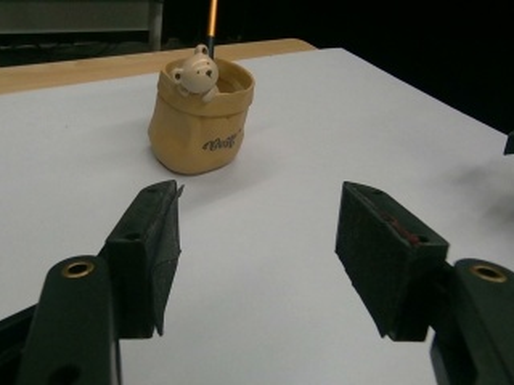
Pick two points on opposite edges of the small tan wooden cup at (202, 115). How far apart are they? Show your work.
Real span ~ 7.4 cm
Edge pixels: (154, 106), (242, 124)
Apparent span = sqrt((242 - 154)**2 + (124 - 106)**2) = 90 px
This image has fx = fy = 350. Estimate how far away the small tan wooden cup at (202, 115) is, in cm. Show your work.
Depth = focal length * real span / apparent span = 350 * 7.4 / 90 = 28.8 cm
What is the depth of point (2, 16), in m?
1.36
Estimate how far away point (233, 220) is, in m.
0.28
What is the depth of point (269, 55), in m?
0.57
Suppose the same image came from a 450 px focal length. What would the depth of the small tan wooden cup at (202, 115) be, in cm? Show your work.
Depth = focal length * real span / apparent span = 450 * 7.4 / 90 = 37.0 cm
